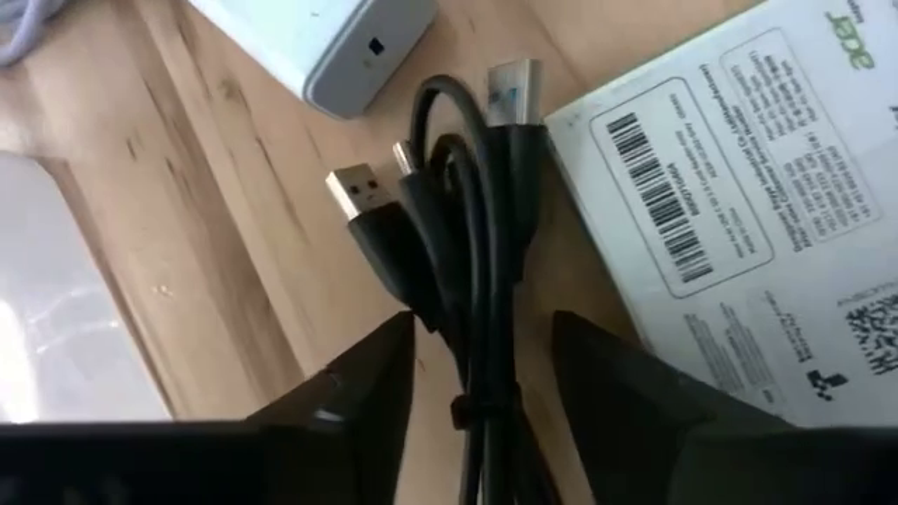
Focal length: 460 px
Is the flat white printed packet at (x=730, y=211)'s pixel column index in the image higher than the white cube at (x=337, y=51)'s?

Yes.

To bring the flat white printed packet at (x=730, y=211) toward the white cube at (x=337, y=51), should the gripper drag it leftward in the image?

Yes.

